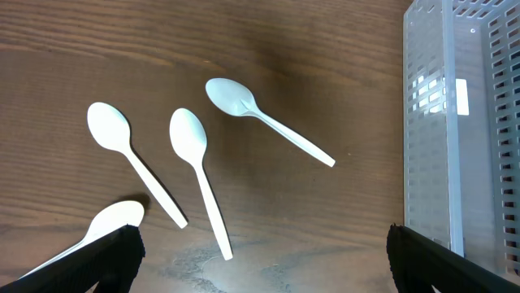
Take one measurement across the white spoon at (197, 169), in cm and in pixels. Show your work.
Physical span ~ 15.4 cm
Opposite edges: (180, 108), (219, 247)
Apparent span = sqrt((219 - 180)**2 + (247 - 108)**2) = 144 px
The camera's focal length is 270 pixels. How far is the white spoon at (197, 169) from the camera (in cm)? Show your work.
Distance from the camera = focal length * physical span / apparent span = 270 * 15.4 / 144 = 28.9 cm
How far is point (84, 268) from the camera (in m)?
0.067
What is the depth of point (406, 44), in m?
0.315
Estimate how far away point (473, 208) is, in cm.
29.1
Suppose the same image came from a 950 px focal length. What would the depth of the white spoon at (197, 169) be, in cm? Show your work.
Distance from the camera = focal length * physical span / apparent span = 950 * 15.4 / 144 = 101.6 cm
